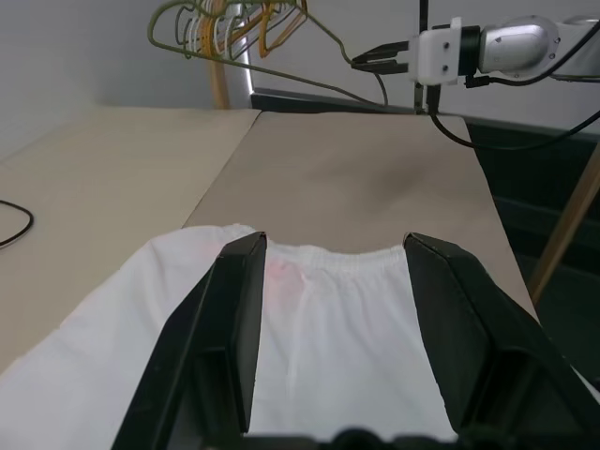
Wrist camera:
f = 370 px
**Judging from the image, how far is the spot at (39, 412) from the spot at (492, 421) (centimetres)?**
34.9 centimeters.

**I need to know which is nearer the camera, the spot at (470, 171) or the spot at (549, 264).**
The spot at (470, 171).

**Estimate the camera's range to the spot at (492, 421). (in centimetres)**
6.8 centimeters.

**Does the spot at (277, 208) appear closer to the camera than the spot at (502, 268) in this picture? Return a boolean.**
False

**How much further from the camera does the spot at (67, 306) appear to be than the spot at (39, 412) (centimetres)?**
10.1 centimeters.

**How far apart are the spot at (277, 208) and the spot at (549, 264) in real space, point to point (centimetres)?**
72.4 centimeters.

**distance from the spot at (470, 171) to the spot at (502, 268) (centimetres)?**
20.0 centimeters.

